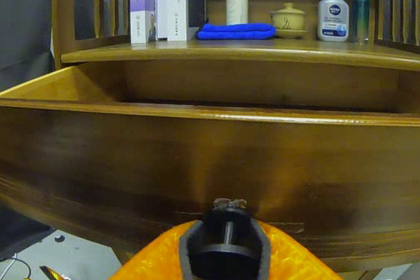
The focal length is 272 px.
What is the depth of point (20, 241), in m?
0.735
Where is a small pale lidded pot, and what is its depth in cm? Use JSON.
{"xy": [289, 19], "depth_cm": 48.3}
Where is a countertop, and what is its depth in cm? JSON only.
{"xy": [268, 51], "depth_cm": 27.7}
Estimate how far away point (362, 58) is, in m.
0.258
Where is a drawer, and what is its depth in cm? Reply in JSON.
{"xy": [259, 174], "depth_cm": 13.9}
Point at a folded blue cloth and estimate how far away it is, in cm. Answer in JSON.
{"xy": [236, 31], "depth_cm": 44.4}
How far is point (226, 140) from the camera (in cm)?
13.4
